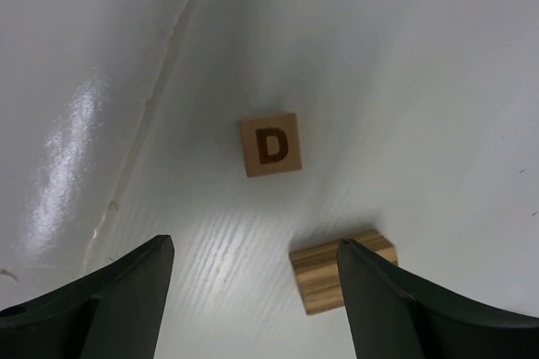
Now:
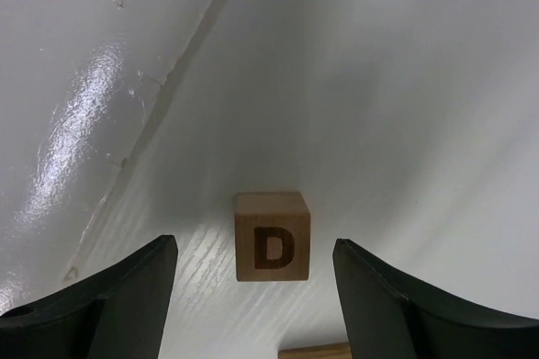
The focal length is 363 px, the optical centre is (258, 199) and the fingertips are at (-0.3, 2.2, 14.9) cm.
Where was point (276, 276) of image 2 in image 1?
[277, 168]
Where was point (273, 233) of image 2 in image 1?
[270, 133]
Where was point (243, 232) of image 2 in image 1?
[247, 135]
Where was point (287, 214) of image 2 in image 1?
[279, 115]
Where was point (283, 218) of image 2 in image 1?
[276, 119]
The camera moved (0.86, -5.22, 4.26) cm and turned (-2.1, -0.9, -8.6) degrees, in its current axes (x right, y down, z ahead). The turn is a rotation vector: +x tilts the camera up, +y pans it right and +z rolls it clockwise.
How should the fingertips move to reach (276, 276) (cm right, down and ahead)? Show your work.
In image 1: (277, 168)
Lens distortion: small
With the camera's turn undone = (277, 168) rotated by (2.1, 0.9, 8.6) degrees = (288, 158)
Shift in y = 158 - 276 = -118 px
Pixels from centre = 158 - 199 = -41 px
Depth = (focal length * move down - pixels from centre * move ahead) / shift = (363 * (-5.22) - (-41) * 4.26) / (-118) = (-1894.86 - (-174.66)) / (-118) = -1720.2 / (-118) = 14.6 cm
Right of the camera = (x - centre x) * depth / focal length = (276 - 258) * 14.6 / 363 = 0.7 cm
Down from the camera = (y - centre y) * depth / focal length = (276 - 199) * 14.6 / 363 = 3.1 cm
From the fingertips = (right, down, depth) - fingertips = (0.7, 3.1, 14.6) - (-0.3, 2.2, 14.9) = (1.0, 0.9, -0.3) cm
Between the fingers? yes
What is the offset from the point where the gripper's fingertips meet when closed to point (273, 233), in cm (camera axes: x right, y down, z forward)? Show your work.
In image 1: (270, 133)
Lens distortion: small
With the camera's turn undone = (270, 133) rotated by (2.1, 0.9, 8.6) degrees = (287, 122)
Shift in y = 122 - 233 = -111 px
Pixels from centre = 122 - 199 = -77 px
Depth = (focal length * move down - pixels from centre * move ahead) / shift = (363 * (-5.22) - (-77) * 4.26) / (-111) = (-1894.86 - (-328.02)) / (-111) = -1566.84 / (-111) = 14.1 cm
Right of the camera = (x - centre x) * depth / focal length = (273 - 258) * 14.1 / 363 = 0.6 cm
Down from the camera = (y - centre y) * depth / focal length = (233 - 199) * 14.1 / 363 = 1.3 cm
From the fingertips = (right, down, depth) - fingertips = (0.6, 1.3, 14.1) - (-0.3, 2.2, 14.9) = (0.9, -0.9, -0.8) cm
Between the fingers? maybe
